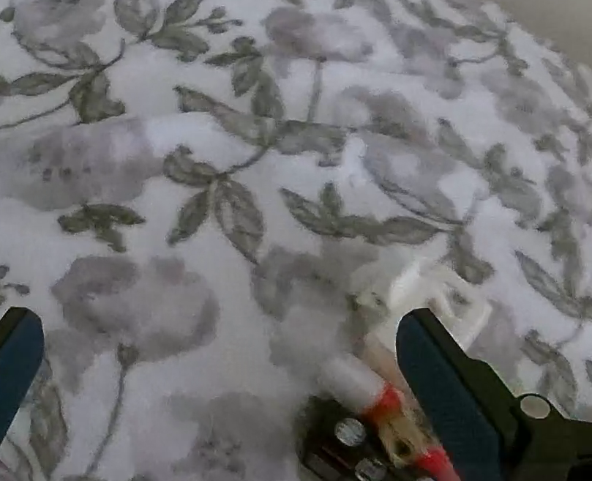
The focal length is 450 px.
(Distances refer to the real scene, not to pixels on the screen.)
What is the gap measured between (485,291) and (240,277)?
0.131 m

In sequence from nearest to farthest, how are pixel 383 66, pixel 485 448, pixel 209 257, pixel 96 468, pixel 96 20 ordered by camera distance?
1. pixel 485 448
2. pixel 96 468
3. pixel 209 257
4. pixel 96 20
5. pixel 383 66

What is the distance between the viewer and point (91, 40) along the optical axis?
211 mm

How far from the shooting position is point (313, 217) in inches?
8.39

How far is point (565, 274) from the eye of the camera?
0.245 meters

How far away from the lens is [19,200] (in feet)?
0.570

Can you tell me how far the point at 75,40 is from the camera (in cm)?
20.8

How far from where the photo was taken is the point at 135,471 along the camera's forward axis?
0.515 feet

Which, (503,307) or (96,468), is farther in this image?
(503,307)

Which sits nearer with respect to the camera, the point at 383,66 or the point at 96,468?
the point at 96,468

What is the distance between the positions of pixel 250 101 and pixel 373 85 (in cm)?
7.7

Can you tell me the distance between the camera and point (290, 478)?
17.4 centimetres

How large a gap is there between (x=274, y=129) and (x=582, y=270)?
21.5cm

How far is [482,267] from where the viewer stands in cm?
23.0

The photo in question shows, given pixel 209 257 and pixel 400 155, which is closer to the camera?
pixel 209 257

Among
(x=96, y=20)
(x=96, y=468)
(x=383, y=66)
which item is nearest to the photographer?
(x=96, y=468)

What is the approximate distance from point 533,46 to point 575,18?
0.309 feet

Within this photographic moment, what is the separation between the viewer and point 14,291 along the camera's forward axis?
16.3 centimetres

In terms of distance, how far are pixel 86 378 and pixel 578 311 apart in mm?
275

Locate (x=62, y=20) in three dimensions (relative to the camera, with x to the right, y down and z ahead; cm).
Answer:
(-13.1, -12.6, 21.0)

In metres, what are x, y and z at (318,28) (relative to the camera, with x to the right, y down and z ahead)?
(0.017, -0.129, 0.255)

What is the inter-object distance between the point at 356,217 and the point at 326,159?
0.032 meters

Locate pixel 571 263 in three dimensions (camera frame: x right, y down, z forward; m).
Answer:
(0.176, 0.020, 0.247)
